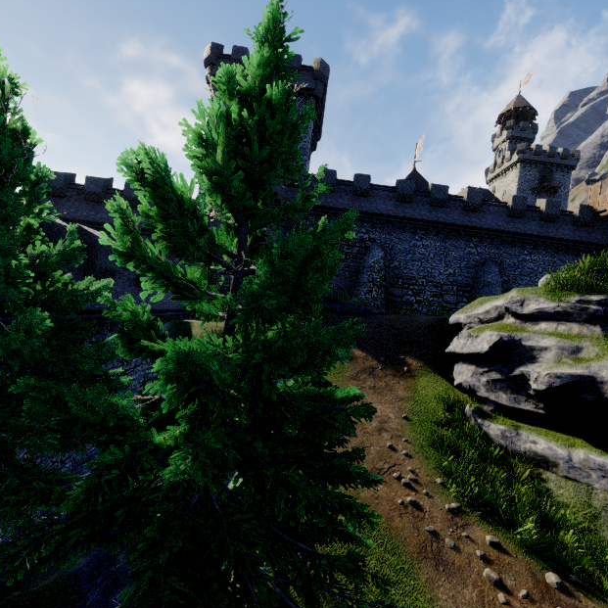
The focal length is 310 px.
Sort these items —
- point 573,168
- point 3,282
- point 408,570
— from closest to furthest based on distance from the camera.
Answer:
point 3,282, point 408,570, point 573,168

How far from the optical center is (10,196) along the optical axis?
578cm

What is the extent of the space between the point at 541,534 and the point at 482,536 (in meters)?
1.53

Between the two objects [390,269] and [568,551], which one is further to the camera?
[390,269]

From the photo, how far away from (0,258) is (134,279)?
1197 cm

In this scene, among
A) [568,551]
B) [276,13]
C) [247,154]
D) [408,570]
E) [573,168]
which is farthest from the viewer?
[573,168]

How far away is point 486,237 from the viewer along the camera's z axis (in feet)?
93.1

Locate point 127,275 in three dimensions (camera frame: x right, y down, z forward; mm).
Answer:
(-9197, -1477, 16423)

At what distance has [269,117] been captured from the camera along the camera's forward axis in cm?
408

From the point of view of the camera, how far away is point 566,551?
7.87 metres

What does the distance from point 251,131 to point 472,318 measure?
12.3 metres

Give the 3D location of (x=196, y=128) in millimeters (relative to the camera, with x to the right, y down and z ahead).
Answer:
(-1457, -2371, 4277)

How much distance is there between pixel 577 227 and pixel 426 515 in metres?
31.5

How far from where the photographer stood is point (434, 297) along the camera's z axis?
28216mm

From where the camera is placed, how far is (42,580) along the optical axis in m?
10.4

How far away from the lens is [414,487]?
916 centimetres

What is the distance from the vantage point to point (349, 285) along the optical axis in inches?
1108

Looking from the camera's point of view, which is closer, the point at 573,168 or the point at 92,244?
the point at 92,244

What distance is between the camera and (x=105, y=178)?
80.2 feet

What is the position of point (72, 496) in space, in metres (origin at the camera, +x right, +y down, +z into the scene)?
(-1.76, 1.47, 2.38)

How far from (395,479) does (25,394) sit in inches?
384

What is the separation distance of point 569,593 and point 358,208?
2568 centimetres

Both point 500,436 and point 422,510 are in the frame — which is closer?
point 422,510
